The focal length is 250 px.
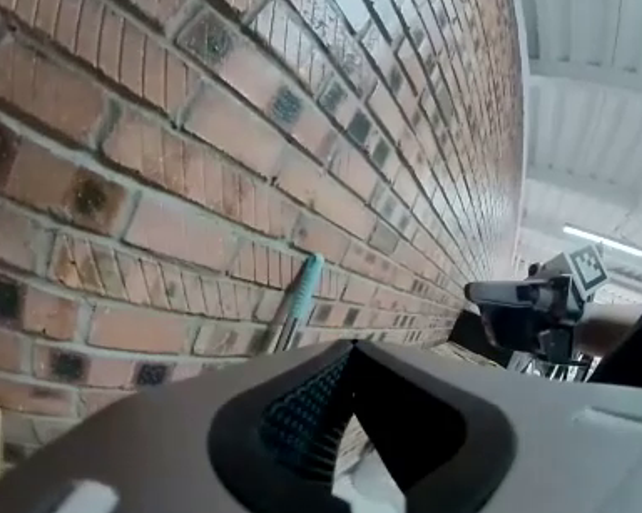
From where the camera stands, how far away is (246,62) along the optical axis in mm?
211

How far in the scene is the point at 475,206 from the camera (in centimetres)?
95.5

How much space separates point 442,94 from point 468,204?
539 millimetres

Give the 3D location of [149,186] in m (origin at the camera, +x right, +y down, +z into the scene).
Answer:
(-0.161, -0.060, 0.209)

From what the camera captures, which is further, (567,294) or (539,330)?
(539,330)

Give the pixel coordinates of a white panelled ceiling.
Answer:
(602,9)

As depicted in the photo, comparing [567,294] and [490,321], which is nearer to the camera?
[567,294]

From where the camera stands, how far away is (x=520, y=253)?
4.78 m

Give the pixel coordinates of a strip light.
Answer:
(606, 241)

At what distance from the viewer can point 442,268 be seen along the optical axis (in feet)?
2.94

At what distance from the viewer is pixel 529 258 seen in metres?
4.61

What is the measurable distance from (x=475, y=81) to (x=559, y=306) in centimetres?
71.7

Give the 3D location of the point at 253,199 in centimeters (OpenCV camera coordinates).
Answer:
(-8.0, -6.5, 28.7)

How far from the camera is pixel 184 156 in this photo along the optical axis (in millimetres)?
219

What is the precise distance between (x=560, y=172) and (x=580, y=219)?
51.50 inches

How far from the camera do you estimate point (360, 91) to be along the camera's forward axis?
1.043 ft

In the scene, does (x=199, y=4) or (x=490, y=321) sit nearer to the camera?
(x=199, y=4)

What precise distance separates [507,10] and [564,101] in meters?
1.45

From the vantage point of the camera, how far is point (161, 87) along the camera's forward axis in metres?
0.18
